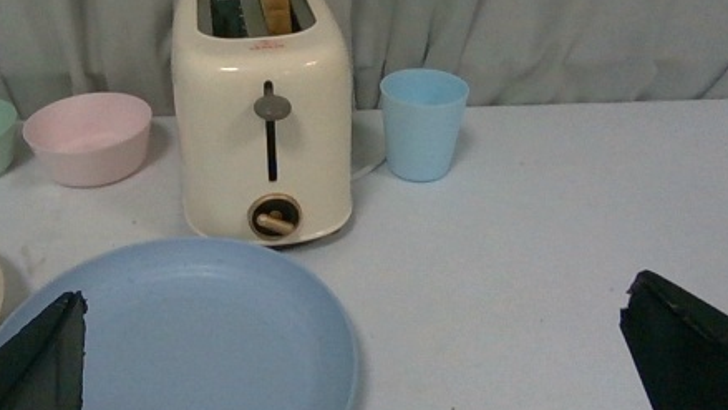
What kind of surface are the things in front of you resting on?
They are resting on a white tabletop with a grey curtain behind it.
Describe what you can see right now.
A cream toaster with bread in its slot stands among a large blue plate, a light blue cup, a pink bowl and part of a green container, with dark gripper fingers at the lower edges.
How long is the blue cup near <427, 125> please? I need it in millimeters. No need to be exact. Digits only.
105
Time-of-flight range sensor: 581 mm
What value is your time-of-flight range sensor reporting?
It reads 581 mm.
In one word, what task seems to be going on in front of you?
Toasting
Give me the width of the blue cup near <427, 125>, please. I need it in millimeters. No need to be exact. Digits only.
67
